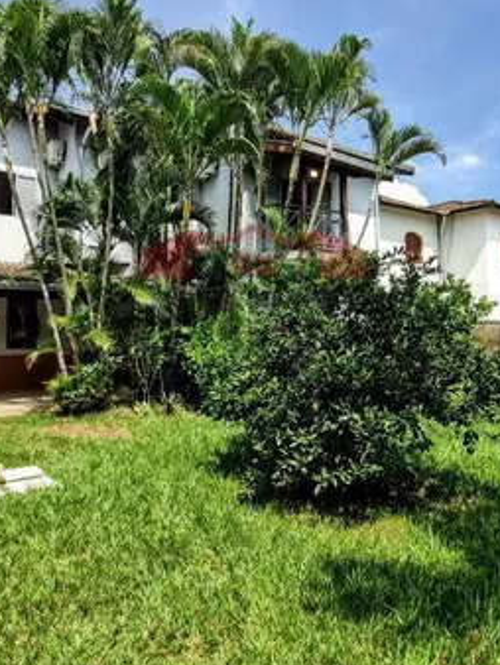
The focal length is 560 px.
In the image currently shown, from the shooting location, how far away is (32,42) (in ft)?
33.3

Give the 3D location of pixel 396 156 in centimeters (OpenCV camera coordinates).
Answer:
(432, -523, 1598)

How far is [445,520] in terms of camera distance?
5.49m

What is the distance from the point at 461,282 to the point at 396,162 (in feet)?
36.9

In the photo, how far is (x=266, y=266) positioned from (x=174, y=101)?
12.1 feet

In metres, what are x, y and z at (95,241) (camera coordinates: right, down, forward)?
(-3.56, -2.17, 12.89)

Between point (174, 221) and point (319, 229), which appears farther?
point (319, 229)

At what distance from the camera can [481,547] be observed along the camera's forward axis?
15.7ft

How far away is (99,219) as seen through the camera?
12.0 m

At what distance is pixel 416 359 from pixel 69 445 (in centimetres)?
580

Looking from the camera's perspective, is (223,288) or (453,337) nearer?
(453,337)

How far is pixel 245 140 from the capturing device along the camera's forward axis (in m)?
12.1

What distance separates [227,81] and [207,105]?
232 centimetres

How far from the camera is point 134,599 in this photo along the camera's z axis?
13.4ft

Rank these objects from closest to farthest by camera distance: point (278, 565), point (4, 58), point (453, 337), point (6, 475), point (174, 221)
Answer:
point (278, 565) → point (453, 337) → point (6, 475) → point (4, 58) → point (174, 221)

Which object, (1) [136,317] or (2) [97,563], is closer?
(2) [97,563]

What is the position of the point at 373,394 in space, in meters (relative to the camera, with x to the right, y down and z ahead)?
(1.24, 0.60, 5.60)

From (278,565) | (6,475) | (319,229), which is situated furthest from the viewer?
(319,229)

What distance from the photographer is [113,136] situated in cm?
1145

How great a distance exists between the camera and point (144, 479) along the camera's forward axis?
6.92 m

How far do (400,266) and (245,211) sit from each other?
1079cm

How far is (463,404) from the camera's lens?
5454 millimetres

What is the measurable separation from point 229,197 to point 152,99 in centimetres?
506
